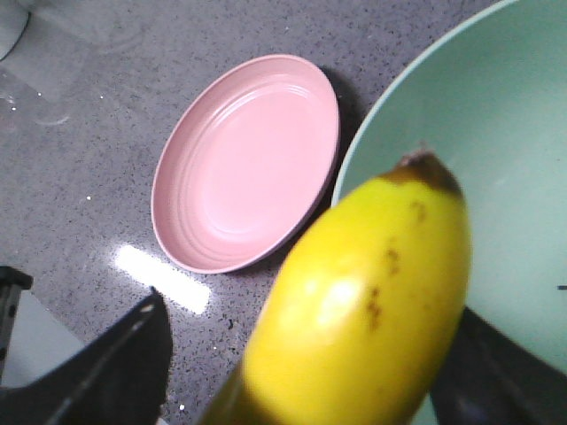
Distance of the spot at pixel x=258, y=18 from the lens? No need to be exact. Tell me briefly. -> Roughly 47cm.
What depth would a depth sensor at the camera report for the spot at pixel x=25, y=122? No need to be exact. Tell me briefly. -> Somewhere near 75cm.
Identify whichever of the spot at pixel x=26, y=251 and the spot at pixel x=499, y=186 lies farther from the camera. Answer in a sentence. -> It's the spot at pixel x=26, y=251.
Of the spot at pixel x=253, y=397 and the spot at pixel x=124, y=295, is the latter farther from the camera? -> yes
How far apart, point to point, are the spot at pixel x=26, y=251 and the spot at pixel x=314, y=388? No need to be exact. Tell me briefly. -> Somewhere around 59cm.
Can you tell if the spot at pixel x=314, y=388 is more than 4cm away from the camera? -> yes
